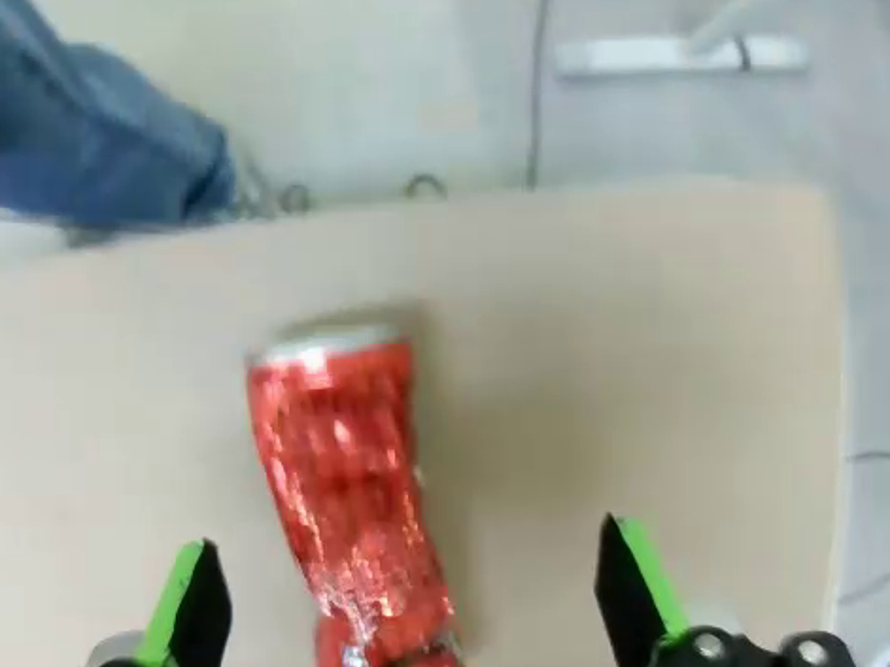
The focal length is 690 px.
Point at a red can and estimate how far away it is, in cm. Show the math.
Location: (331, 392)
Opposite edges: (290, 545), (422, 522)
Size in the image = √((422 - 290)² + (545 - 522)²) = 134 px
Physical size ≈ 3.9 cm
Distance = focal length × physical size / size in the image = 690 × 3.9 / 134 = 20.1 cm
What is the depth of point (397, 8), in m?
1.01
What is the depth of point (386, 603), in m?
0.20
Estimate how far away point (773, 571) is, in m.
0.23
